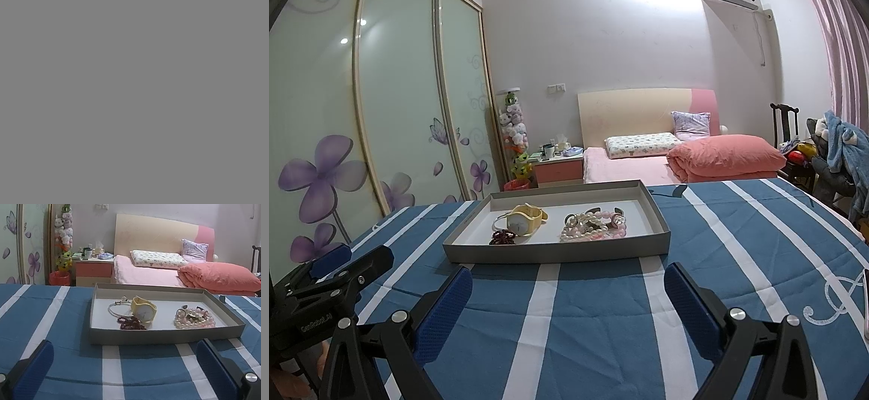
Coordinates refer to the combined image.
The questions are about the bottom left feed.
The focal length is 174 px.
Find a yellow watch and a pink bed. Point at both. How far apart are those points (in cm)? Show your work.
Yellow watch: at (144, 308), depth ≈ 34.0 cm
Pink bed: at (154, 276), depth ≈ 162.2 cm
Offset across the image ≈ 30.8 cm
Depth offset = 162.2 - 34.0 = 128.2 cm
Straight-line distance = sqrt(offset across the image^2 + depth offset^2) = sqrt(30.8^2 + 128.2^2) = 131.8 cm
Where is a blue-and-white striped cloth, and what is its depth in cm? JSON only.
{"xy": [70, 391], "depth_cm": 18.4}
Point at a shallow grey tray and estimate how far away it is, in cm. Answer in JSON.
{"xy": [166, 335], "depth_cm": 28.0}
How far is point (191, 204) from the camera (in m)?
2.06
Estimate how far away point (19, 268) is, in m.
1.34
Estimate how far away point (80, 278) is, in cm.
199.2
